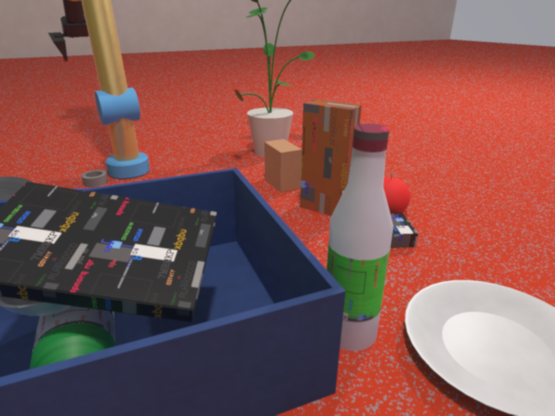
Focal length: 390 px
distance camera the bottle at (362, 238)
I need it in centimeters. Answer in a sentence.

Seen from the camera, the bottle at (362, 238) lies at a depth of 35.5 cm.

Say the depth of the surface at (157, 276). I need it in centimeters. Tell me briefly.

The surface at (157, 276) sits 35.0 cm from the camera.

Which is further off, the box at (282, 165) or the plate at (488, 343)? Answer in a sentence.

Of the box at (282, 165) and the plate at (488, 343), the one with the larger depth is the box.

